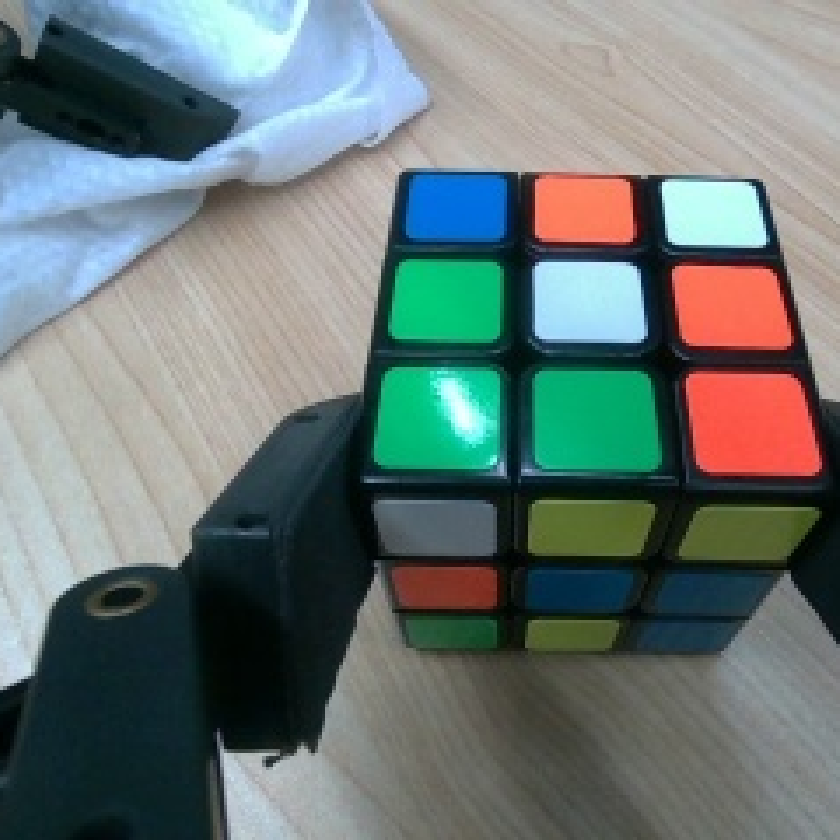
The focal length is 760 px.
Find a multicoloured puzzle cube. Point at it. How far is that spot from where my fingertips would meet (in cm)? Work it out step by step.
Where the fingertips would meet: at (566, 463), depth ≈ 11.2 cm
Multicoloured puzzle cube: at (596, 477), depth ≈ 7.5 cm
Forward = object depth - fingertip depth = 7.5 - 11.2 = -3.7 cm
Right of the fingertips ≈ 0.0 cm
Down from the fingertips ≈ -0.1 cm
Straight-line distance = √(forward² + right² + down²) = √((-3.7)² + 0.0² + (-0.1)²) = 3.7 cm
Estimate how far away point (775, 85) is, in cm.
22.0
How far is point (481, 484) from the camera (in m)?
0.075
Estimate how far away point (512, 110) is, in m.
0.214
